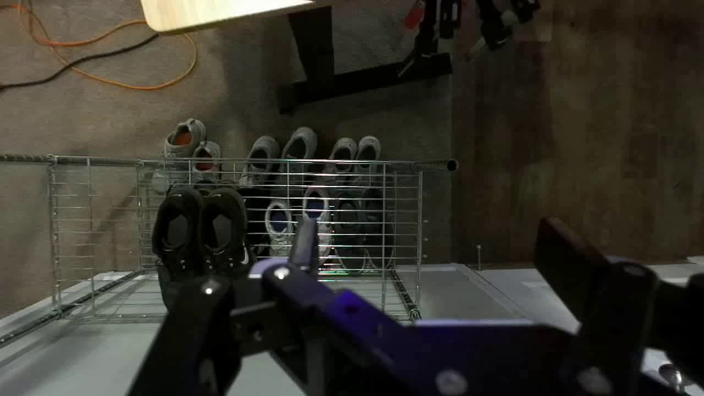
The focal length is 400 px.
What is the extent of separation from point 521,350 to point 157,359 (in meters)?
0.078

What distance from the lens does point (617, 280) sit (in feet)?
0.367

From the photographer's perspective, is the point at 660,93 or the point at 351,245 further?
the point at 660,93

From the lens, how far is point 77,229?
5.087 ft

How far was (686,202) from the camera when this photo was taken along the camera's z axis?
1.758 m

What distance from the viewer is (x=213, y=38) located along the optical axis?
1.570 m

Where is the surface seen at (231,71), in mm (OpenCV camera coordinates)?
(-484, -504, 1581)

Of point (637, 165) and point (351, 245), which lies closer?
point (351, 245)

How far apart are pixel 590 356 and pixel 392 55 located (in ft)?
5.445

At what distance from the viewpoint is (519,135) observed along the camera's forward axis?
1.684 metres

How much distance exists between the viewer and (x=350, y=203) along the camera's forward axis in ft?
4.856

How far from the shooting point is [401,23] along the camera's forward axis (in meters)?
1.612

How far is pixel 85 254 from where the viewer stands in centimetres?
155.4

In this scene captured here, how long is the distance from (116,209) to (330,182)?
83.1 centimetres

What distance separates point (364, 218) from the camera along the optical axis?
4.803 ft

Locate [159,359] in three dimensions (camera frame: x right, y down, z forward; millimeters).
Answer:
(-41, 34, 84)

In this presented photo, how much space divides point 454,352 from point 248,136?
160.1 centimetres

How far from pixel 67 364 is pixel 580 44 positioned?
200.1 centimetres

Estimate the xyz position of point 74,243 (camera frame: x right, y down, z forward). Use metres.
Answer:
(-1.079, 0.167, 1.551)

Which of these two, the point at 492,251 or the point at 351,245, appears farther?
the point at 492,251

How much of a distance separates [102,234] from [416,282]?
1.209m
